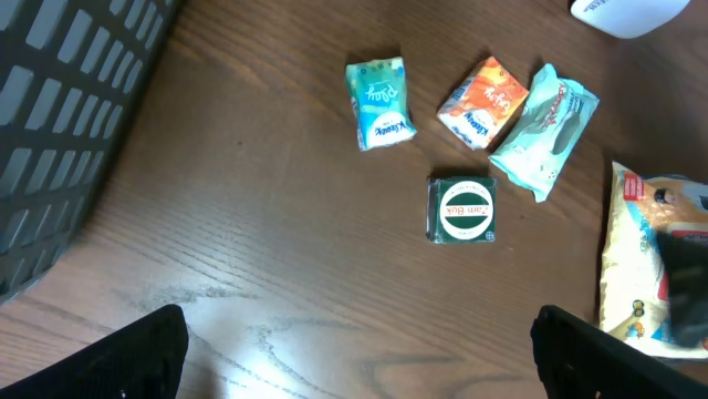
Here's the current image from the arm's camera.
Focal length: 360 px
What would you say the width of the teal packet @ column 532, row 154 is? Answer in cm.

Somewhere near 5.6cm.

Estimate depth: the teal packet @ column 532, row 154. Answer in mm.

Maybe 340mm.

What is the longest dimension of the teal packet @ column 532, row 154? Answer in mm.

111mm.

